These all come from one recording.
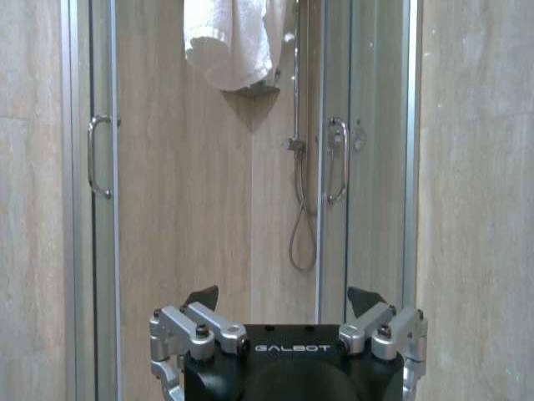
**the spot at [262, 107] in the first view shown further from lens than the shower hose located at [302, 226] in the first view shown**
yes

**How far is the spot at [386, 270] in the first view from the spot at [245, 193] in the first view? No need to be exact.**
about 0.8 metres

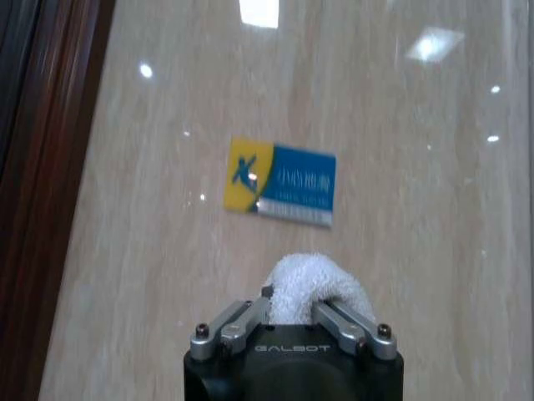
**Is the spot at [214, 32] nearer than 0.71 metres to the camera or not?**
yes

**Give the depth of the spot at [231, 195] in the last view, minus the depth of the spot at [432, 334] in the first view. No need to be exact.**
-0.5 metres

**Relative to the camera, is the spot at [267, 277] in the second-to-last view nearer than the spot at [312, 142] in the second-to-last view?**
no

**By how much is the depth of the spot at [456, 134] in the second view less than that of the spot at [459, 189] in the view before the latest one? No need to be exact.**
0.5 metres

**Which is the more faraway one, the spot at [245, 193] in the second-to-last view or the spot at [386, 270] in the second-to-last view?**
the spot at [245, 193] in the second-to-last view

